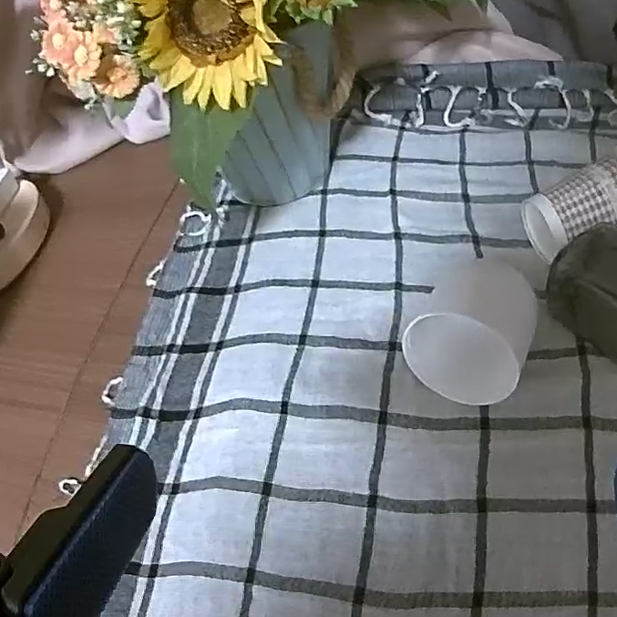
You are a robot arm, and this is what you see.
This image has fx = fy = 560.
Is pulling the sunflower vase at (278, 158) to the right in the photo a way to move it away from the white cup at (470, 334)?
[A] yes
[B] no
B
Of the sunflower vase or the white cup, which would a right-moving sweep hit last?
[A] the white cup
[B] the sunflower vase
A
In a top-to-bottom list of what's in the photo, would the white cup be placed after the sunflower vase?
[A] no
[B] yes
B
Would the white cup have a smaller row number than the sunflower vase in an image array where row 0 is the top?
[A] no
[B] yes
A
